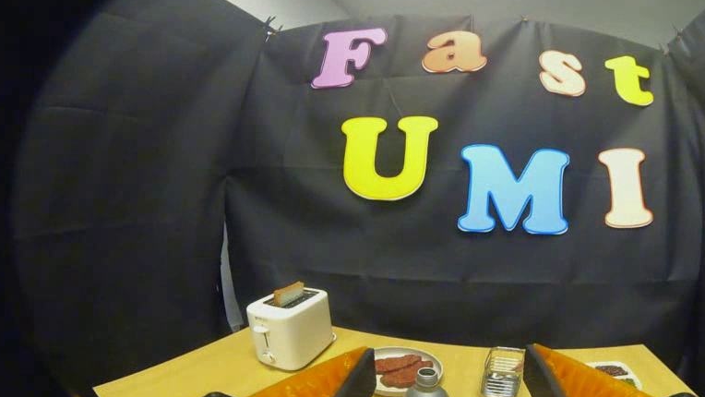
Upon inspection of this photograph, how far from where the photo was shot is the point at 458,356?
586 mm

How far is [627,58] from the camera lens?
643 millimetres

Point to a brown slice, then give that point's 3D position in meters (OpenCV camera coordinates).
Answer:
[287,293], at (-0.165, 0.242, 0.672)

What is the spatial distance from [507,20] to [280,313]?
1304mm

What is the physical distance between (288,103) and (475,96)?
2.378ft

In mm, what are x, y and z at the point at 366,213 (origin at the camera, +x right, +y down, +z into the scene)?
(44, 54, 947)

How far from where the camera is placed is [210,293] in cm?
108.6

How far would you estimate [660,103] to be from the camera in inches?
22.18

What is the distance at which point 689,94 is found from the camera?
45.1 centimetres

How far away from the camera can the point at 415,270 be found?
0.850m

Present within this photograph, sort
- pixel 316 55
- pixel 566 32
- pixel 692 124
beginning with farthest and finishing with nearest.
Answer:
pixel 316 55, pixel 566 32, pixel 692 124

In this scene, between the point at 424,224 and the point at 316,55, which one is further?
the point at 316,55

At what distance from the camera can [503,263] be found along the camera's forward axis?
741 millimetres

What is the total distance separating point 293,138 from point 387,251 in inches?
23.62

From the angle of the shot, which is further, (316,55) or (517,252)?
(316,55)

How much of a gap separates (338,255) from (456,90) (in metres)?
0.722

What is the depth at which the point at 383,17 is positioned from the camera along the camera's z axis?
3.622 feet

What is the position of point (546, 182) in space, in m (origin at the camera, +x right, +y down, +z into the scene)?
(0.538, -0.066, 0.725)
